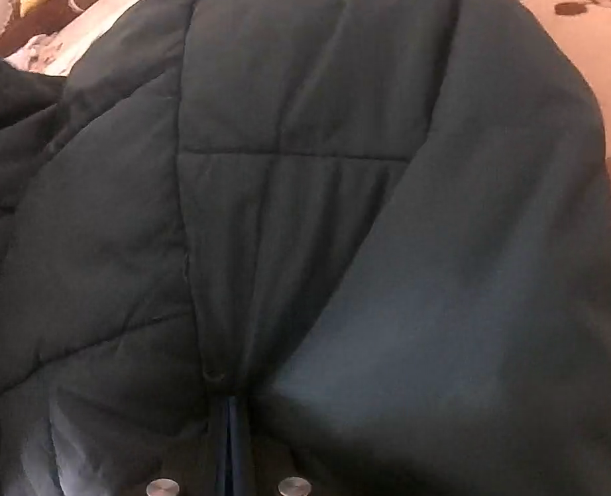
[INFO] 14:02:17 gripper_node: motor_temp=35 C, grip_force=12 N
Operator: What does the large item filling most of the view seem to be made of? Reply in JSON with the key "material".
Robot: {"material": "fabric"}
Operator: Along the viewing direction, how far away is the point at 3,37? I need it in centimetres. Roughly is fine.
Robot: Approximately 86 cm.
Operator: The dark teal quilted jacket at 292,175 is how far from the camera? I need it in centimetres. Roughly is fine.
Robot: Approximately 13 cm.
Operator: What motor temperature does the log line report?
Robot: 35 C
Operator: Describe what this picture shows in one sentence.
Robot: A dark, padded garment with stitched seams fills most of the view, with a gripper and two round metal screw heads at the bottom edge.
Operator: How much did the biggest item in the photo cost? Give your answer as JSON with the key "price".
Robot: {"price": "can't tell from the photo"}
